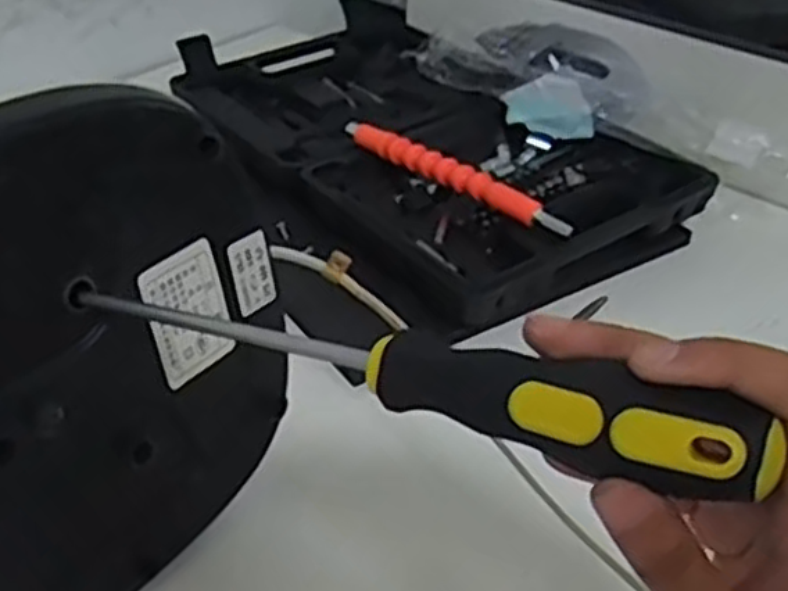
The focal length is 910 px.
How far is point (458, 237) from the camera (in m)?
0.60
